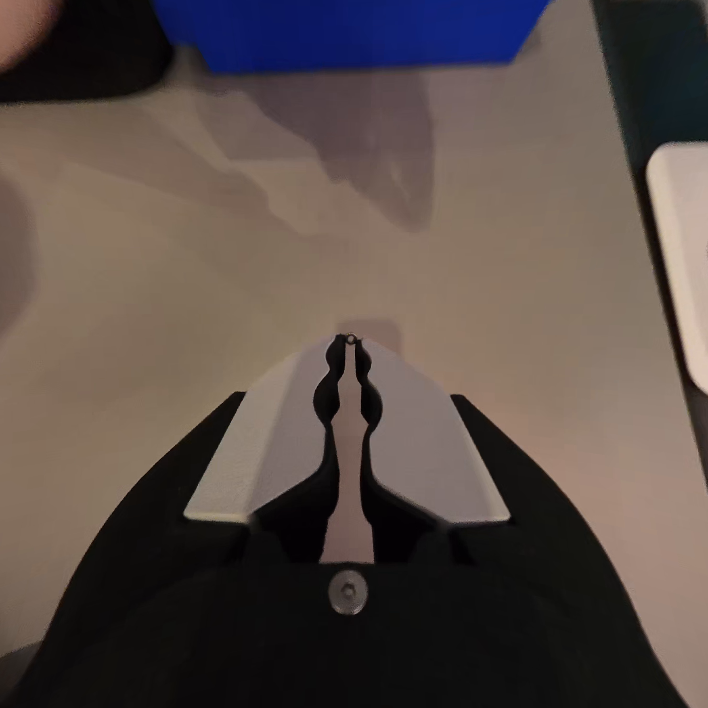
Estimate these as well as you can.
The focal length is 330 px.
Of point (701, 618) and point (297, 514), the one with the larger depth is point (701, 618).
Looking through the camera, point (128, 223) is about 10 inches away.
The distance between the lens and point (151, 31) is 10 inches.
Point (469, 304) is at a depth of 10 inches.
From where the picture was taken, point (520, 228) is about 11 inches away.
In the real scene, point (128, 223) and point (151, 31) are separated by 6 inches, point to point.
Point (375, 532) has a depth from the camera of 9 inches.
